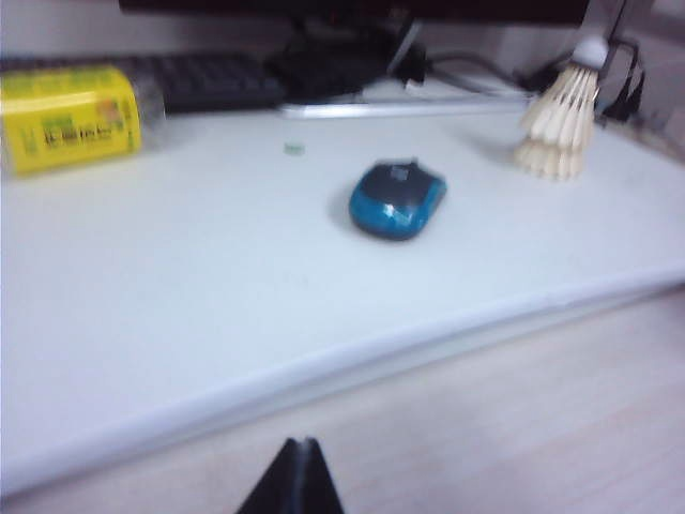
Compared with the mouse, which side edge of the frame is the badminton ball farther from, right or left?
left
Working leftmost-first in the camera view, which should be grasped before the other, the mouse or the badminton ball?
the mouse
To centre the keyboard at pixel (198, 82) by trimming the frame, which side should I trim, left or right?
right
